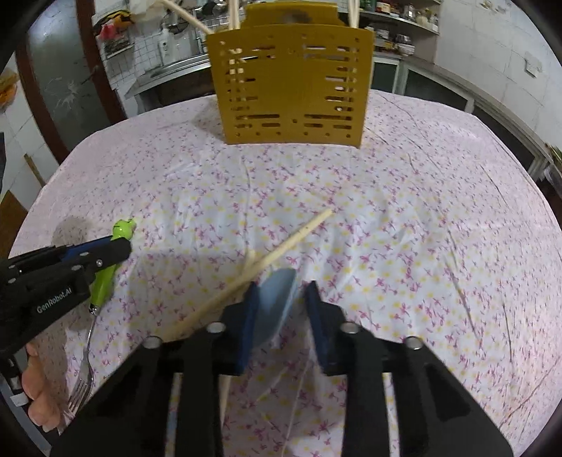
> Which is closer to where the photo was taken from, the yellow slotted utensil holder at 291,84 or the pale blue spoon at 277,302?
Looking at the yellow slotted utensil holder at 291,84 and the pale blue spoon at 277,302, what sits nearer the lens is the pale blue spoon.
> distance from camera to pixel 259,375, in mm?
Along the camera's viewing axis, pixel 259,375 is 99 mm out.
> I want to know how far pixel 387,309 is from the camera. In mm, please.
From the viewpoint of this photo, pixel 387,309 is 115 mm away.
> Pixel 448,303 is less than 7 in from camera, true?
yes
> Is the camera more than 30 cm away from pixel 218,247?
no
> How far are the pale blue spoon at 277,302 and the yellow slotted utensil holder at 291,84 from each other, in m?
A string stretched from the pale blue spoon at 277,302 to the yellow slotted utensil holder at 291,84 would measure 0.183 m.
